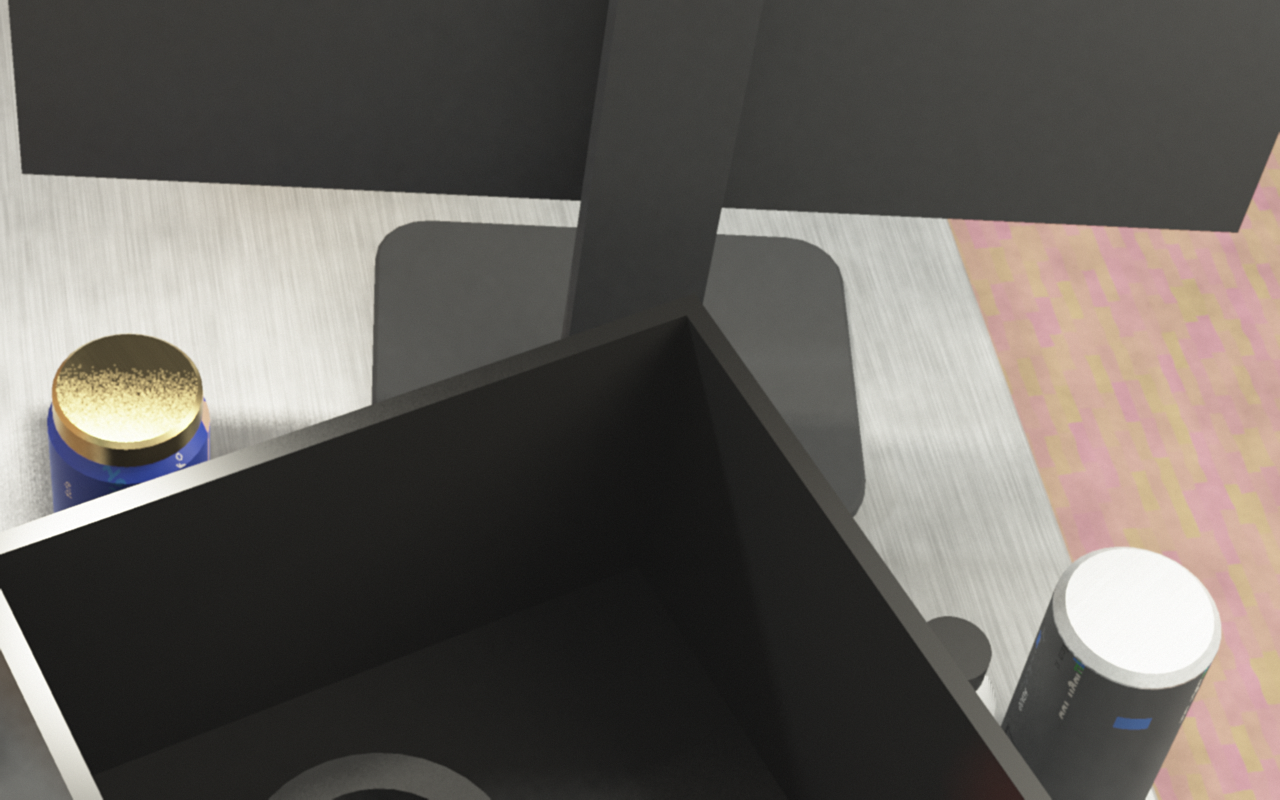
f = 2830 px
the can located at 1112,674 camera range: 107.3 cm
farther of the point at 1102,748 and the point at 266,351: The point at 266,351
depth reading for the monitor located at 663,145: 113.1 cm
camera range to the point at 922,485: 127.3 cm
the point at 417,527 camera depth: 111.1 cm
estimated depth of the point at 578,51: 112.5 cm
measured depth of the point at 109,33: 110.7 cm
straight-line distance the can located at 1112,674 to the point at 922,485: 21.7 cm
